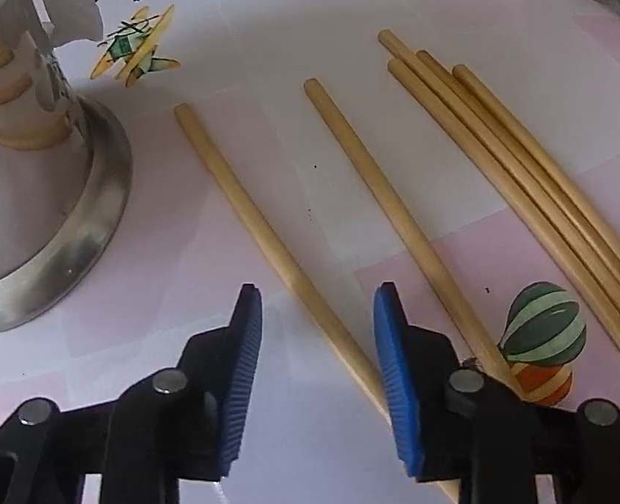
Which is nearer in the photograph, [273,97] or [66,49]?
[273,97]

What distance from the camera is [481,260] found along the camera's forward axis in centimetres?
14.7

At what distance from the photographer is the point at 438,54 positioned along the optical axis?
197 millimetres

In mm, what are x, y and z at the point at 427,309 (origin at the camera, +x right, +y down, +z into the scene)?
(37, 19, 140)

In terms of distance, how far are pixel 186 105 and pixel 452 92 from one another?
4.48 inches

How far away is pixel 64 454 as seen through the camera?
70 millimetres

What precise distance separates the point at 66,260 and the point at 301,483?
0.339 ft

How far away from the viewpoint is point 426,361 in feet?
0.292

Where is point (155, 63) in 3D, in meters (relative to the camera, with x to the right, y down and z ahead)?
(-0.076, -0.089, 0.196)

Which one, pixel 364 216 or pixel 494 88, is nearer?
pixel 364 216

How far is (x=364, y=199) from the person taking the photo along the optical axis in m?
0.159

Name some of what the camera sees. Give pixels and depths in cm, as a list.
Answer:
- perforated steel utensil holder (15, 189): 11.6 cm

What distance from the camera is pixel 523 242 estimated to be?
0.492 ft

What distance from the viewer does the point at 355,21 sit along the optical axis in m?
0.210

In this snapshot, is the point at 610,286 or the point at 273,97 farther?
the point at 273,97

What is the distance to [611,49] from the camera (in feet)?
0.679

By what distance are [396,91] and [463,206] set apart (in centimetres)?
6.2
